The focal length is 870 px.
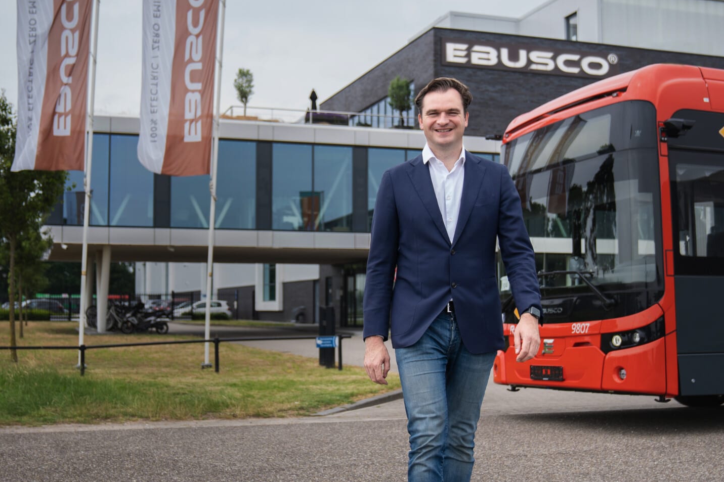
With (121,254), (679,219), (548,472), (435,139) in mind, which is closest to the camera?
(435,139)

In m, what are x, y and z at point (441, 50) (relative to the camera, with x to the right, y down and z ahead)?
(3.58, -8.59, 39.52)

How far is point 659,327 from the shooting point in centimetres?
768

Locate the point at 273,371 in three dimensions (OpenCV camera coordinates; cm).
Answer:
(-155, 230, 1537)

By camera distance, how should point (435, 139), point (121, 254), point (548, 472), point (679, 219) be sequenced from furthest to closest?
point (121, 254), point (679, 219), point (548, 472), point (435, 139)

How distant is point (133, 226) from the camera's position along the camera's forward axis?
98.2 feet

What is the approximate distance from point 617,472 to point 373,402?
5.05 m

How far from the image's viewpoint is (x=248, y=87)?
139 feet

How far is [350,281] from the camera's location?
1626 inches

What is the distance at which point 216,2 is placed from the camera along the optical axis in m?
15.4

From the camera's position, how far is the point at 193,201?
99.6 feet

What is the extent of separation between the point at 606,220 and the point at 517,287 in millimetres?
4885

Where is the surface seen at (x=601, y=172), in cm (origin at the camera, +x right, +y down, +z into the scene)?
(226, -65, 826)

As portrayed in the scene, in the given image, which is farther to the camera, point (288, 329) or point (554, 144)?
point (288, 329)

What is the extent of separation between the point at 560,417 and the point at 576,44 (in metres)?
35.5

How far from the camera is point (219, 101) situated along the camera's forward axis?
623 inches

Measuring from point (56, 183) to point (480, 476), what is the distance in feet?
56.4

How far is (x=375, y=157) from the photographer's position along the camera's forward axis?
33006 millimetres

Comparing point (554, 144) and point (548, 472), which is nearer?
point (548, 472)

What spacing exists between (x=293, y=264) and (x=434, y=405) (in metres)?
47.3

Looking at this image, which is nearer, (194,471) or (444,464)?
(444,464)

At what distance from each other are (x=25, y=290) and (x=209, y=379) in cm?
2756

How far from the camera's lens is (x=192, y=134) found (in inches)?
601
